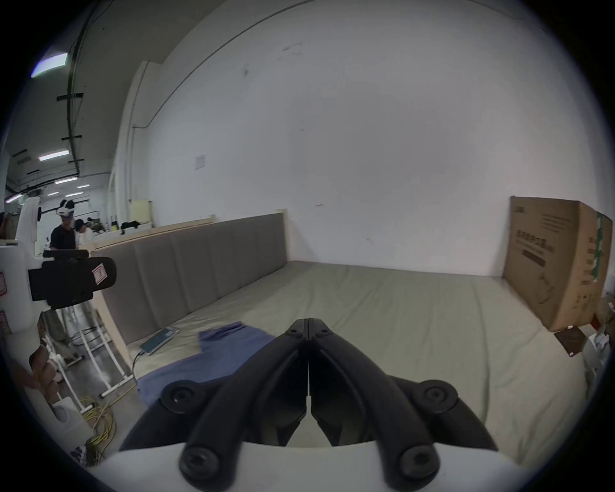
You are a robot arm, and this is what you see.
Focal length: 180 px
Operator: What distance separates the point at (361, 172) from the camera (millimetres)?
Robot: 1002
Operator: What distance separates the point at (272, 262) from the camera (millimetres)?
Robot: 1123
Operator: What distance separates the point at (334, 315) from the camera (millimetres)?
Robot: 640
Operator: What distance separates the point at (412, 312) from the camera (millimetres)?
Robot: 594
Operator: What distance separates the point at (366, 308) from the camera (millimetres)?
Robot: 659
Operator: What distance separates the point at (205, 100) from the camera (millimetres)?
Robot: 1473
